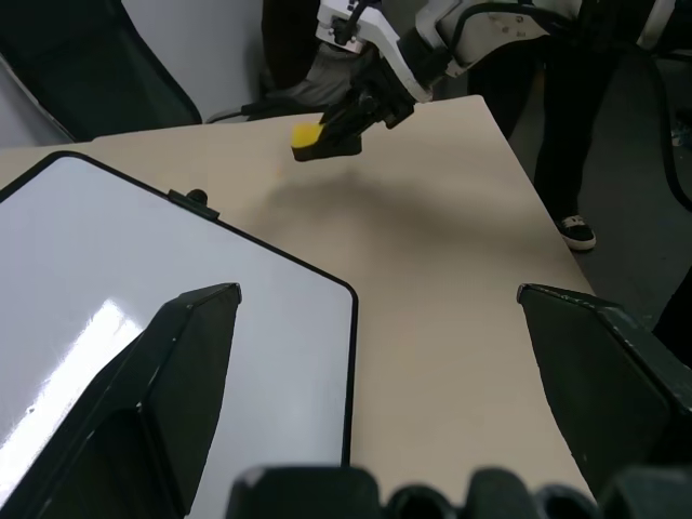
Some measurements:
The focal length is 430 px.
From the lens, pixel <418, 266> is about 35.9 cm away.
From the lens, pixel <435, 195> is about 43.4 cm away.
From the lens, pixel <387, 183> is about 45.6 cm away.
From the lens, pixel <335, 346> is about 27.3 cm away.
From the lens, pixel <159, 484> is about 6.5 cm away.
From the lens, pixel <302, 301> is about 28.6 cm away.
